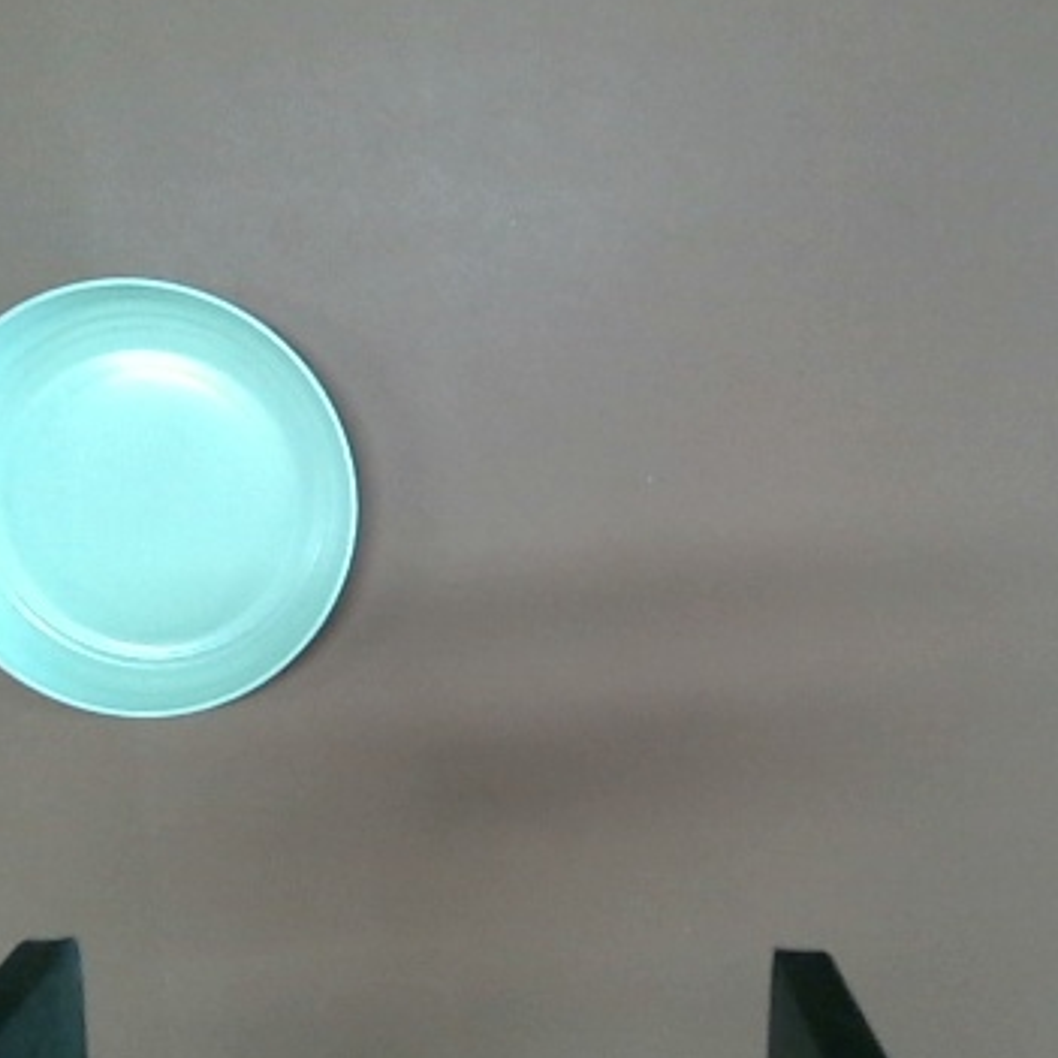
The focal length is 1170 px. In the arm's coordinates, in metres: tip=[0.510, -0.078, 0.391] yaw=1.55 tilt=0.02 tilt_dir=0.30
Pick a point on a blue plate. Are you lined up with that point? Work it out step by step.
Blue plate: at (134, 495)
Spot straight below the gripper: (477, 561)
Gap right in the image ≈ -0.159 m
Gap up in the image ≈ 0.035 m
Image right, in the arm's axes = (cos(yaw), sin(yaw)) = (cos(1.55), sin(1.55)) = (0.021, 1.000)
Image up, in the arm's axes = (-sin(yaw), cos(yaw)) = (-1.000, 0.021)
Move = gap right × image right + gap up × image up = -0.159 × (0.021, 1.000) + 0.035 × (-1.000, 0.021) = (-0.038, -0.158) m
Goal = tip + move = (0.510, -0.078) + (-0.038, -0.158) = (0.472, -0.236) m
Distance to move = √((-0.038)² + (-0.158)²) = 0.163 m
Lined up (within 0.02 m)? 0.163 ≥ 0.02, so no
